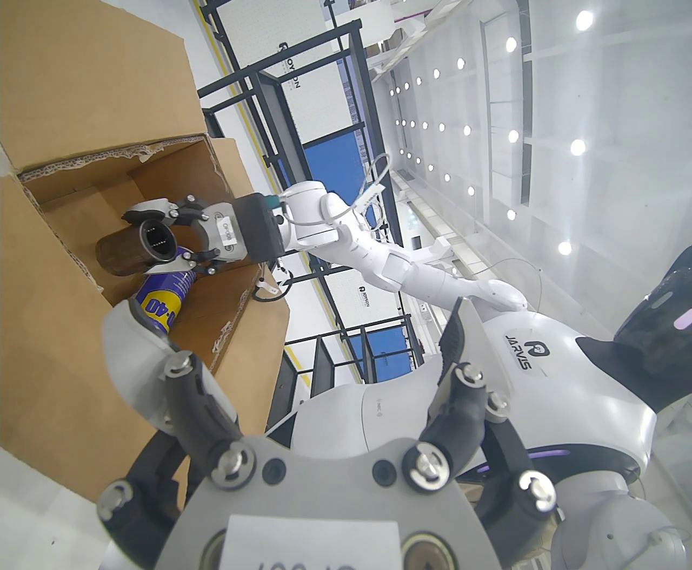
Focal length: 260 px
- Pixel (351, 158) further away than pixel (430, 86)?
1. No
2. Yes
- 1. No
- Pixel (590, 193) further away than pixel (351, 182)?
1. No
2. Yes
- 2. Yes
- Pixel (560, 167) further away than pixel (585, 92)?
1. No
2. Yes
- 2. Yes
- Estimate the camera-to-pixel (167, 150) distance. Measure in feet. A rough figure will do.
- 1 ft
